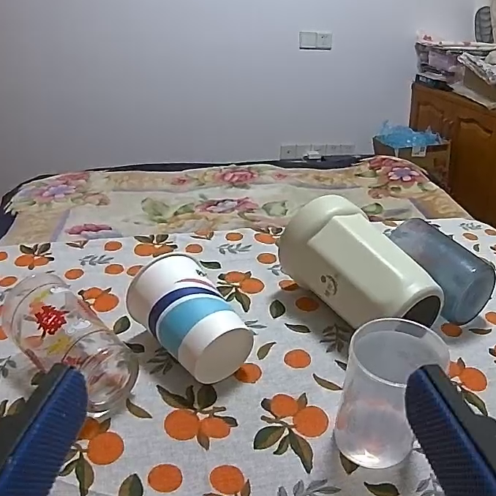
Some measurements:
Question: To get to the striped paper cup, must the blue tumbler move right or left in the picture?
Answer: left

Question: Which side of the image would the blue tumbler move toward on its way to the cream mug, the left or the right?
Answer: left

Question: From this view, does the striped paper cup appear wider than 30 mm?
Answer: yes

